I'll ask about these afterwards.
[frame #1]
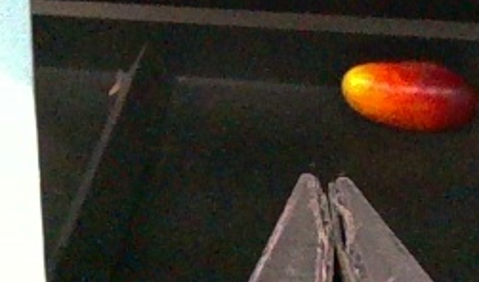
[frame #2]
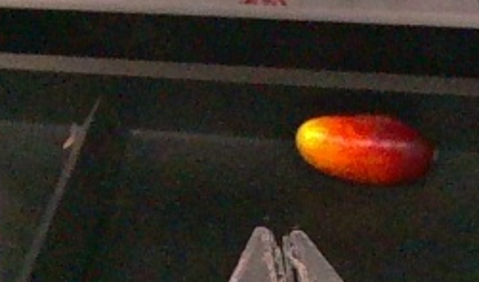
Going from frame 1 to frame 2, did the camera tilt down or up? Up
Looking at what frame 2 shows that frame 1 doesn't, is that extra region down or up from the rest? Up
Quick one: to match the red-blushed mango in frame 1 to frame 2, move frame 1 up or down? Down
